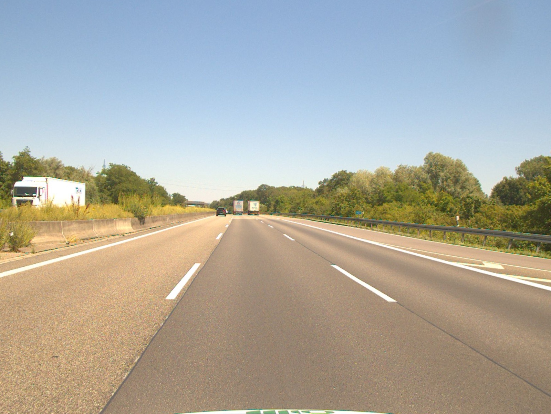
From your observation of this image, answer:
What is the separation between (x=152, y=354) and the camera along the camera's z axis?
5.74 metres

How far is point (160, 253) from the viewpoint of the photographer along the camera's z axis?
59.5ft

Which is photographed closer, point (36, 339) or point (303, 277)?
point (36, 339)

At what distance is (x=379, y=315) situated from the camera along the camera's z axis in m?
8.14

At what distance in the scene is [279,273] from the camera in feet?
42.8

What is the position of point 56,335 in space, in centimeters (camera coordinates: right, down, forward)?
(-260, 145, 656)

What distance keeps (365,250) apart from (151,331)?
14.9 metres

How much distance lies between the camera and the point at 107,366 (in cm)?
531

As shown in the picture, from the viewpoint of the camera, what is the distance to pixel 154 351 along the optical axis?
5802mm

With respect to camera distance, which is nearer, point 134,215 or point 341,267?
point 341,267

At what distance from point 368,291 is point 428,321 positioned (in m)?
2.71

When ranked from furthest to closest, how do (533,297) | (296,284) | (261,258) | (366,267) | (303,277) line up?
(261,258) → (366,267) → (303,277) → (296,284) → (533,297)

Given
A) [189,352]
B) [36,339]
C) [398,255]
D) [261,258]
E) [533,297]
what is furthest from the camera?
[398,255]

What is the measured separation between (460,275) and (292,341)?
8300mm

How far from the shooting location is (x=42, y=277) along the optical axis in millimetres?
11698

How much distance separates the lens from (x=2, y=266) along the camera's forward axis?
44.6 feet

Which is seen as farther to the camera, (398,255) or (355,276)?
(398,255)

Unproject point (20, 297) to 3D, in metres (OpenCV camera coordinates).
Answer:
(-4.18, 1.41, 9.03)

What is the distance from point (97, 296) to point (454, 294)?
20.7ft

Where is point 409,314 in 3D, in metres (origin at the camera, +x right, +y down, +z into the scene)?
(1.97, 1.50, 8.23)

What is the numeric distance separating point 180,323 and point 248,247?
1445 centimetres

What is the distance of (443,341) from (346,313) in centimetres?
184

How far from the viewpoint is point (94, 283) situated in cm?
1083
